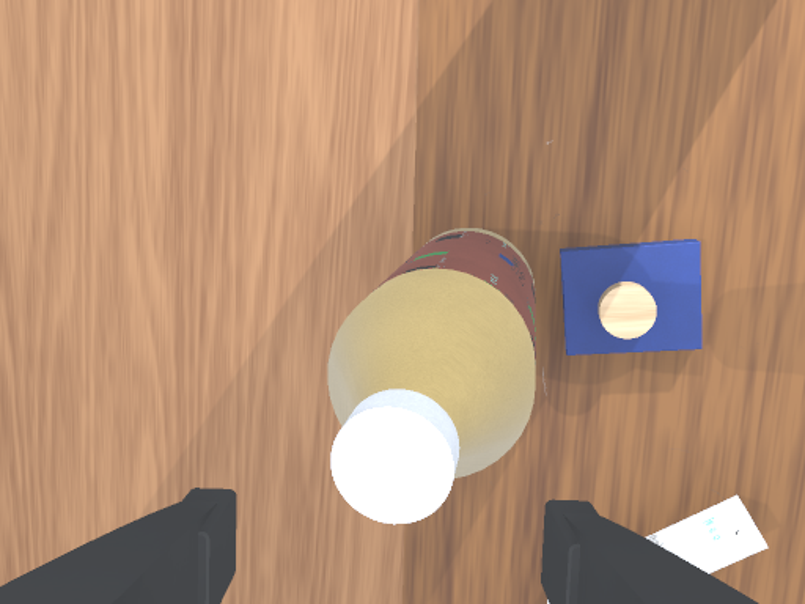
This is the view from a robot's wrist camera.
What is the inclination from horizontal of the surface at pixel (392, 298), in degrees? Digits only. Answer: 64
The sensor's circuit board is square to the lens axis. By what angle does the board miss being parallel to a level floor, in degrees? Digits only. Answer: 16
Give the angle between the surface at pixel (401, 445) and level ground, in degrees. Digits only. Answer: 0
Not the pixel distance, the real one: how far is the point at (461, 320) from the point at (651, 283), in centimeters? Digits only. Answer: 16.8
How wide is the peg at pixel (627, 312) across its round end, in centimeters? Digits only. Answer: 2.6
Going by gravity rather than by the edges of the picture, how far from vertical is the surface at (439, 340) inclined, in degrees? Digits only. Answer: 26
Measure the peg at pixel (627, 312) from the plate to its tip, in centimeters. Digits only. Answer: 0.9
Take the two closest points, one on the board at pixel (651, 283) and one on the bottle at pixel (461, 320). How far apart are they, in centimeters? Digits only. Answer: 1.3
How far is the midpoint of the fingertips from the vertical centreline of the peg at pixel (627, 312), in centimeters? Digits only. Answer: 7.3
